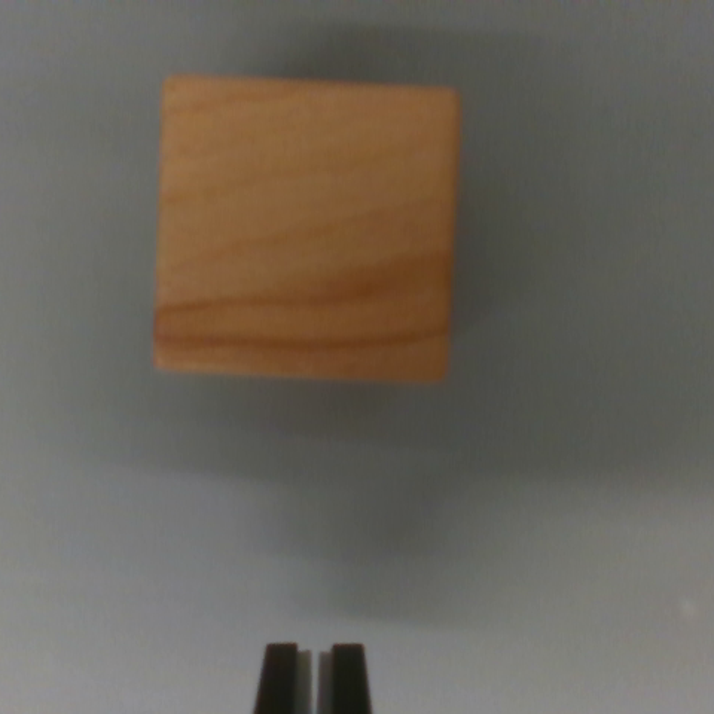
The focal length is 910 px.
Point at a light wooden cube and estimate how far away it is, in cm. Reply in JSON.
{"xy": [305, 229], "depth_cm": 13.3}
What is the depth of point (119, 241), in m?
0.176
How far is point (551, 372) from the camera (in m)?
0.178
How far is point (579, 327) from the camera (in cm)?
17.8
